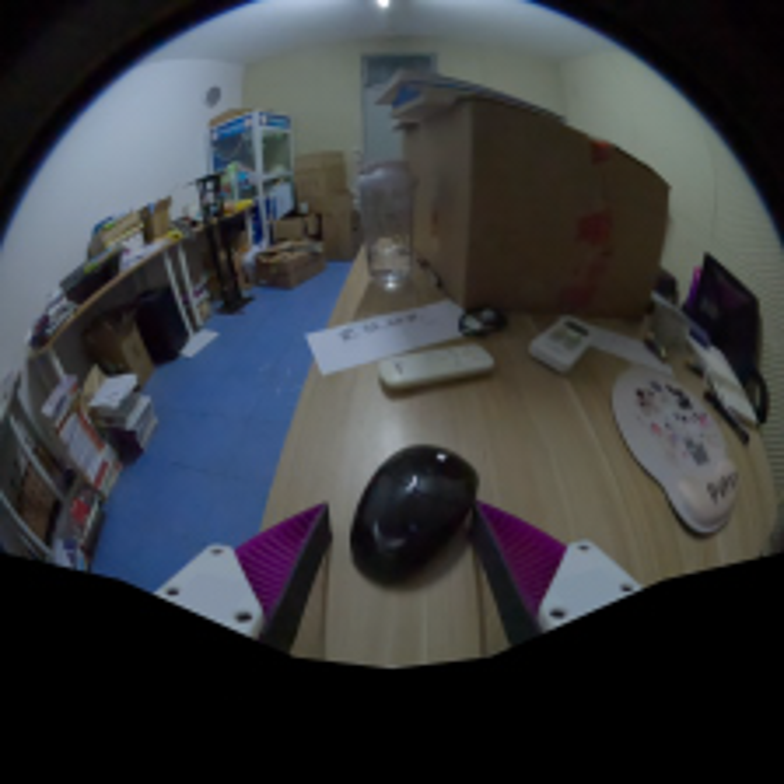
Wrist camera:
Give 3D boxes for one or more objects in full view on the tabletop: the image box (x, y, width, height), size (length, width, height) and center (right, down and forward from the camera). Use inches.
- black computer mouse: [350, 444, 130, 140]; [3.1, 2.1, 2.1]; [0.4, 3.0, 6.8] in

